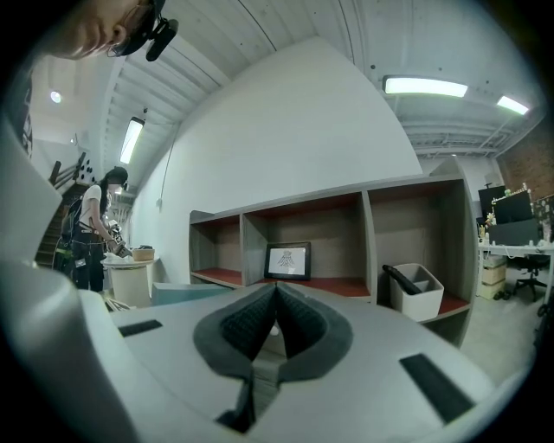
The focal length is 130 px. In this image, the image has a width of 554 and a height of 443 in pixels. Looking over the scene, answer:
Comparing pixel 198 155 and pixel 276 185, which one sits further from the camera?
pixel 198 155

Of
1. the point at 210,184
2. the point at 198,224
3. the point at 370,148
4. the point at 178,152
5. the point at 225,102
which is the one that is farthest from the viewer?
the point at 178,152

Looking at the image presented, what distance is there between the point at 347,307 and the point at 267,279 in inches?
14.23

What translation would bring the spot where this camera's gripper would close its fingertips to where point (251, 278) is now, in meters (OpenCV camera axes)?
(-0.066, 0.115, 0.244)

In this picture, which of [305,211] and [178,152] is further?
[178,152]

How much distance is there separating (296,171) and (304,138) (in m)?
0.147

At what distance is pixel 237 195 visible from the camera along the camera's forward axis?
1.848 feet

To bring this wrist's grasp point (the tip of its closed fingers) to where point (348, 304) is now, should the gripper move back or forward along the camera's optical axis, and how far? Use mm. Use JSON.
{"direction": "back", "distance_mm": 42}

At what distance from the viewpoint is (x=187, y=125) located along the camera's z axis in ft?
3.719

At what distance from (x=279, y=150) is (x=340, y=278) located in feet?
1.655

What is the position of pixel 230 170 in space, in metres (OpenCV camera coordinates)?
(-0.232, -0.244, 0.612)

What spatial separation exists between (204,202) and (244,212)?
18.42 inches

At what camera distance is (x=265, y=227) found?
439 mm

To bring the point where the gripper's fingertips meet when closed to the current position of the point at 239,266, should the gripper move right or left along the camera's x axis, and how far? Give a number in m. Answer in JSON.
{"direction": "left", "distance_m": 0.145}

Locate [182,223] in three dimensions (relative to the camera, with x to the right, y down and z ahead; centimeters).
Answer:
(-66.5, 3.0, 79.9)

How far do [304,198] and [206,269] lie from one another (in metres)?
0.507

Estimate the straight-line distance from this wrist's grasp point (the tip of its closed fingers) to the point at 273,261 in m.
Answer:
0.312

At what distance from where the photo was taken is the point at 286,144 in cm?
48.0

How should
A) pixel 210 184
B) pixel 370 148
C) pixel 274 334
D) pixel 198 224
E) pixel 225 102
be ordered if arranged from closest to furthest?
pixel 370 148 → pixel 274 334 → pixel 198 224 → pixel 210 184 → pixel 225 102

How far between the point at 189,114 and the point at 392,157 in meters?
2.123

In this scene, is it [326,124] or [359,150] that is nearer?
[359,150]

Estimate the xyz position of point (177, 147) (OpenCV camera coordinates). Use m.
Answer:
(-1.091, -0.794, 1.124)

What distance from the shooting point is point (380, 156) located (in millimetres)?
319

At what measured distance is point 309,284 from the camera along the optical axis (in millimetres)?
313

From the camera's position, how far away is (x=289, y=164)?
0.461 m

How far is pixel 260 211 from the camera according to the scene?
35.0 cm

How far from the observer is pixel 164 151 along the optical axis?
144.6 cm
